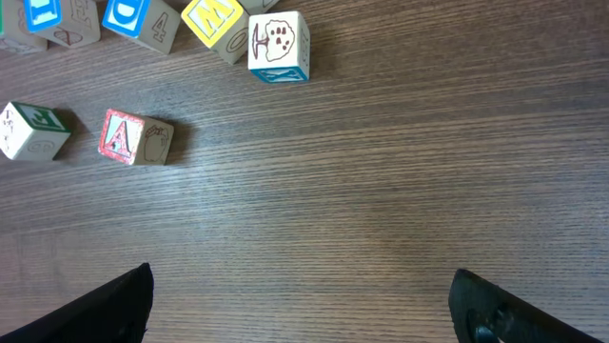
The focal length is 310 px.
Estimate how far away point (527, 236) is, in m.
0.169
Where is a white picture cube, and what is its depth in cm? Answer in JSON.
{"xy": [277, 43], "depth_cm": 16.9}
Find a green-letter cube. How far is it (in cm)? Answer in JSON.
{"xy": [28, 129], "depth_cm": 21.1}
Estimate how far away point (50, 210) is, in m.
0.246
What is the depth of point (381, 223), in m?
0.187
